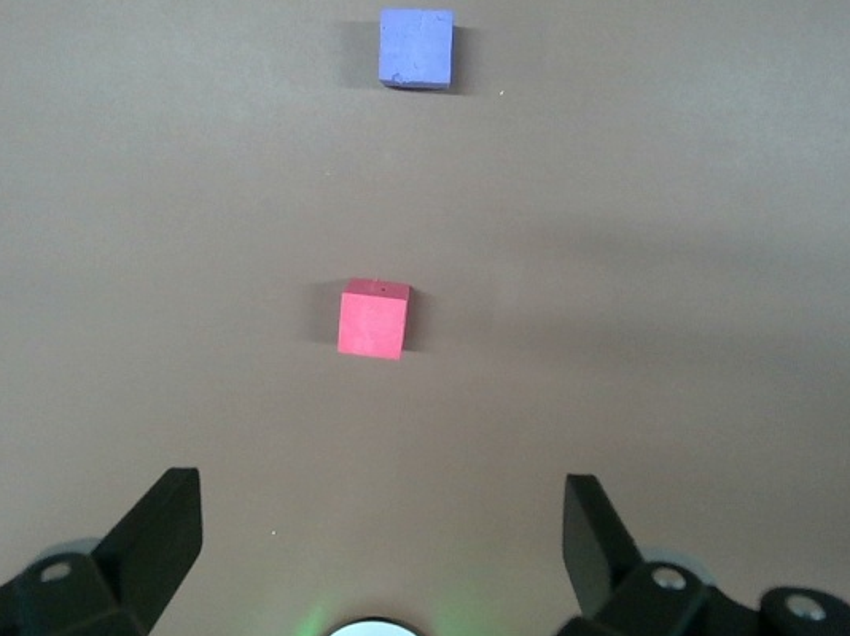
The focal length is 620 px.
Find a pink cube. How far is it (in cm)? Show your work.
Location: (373, 309)
Edge pixels: (368, 354), (377, 280)
Size in pixels = √((377 - 368)² + (354 - 280)²) = 75 px
Physical size ≈ 7.3 cm
Distance = focal length × physical size / size in pixels = 620 × 7.3 / 75 = 60.3 cm
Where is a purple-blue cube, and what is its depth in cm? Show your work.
Location: (414, 54)
Edge pixels: (416, 10), (416, 88)
Size in pixels = 88 - 10 = 78 px
Physical size ≈ 6.3 cm
Distance = focal length × physical size / size in pixels = 620 × 6.3 / 78 = 50.1 cm
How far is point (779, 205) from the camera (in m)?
0.60
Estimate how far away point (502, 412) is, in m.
0.65
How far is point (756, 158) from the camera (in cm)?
58.9
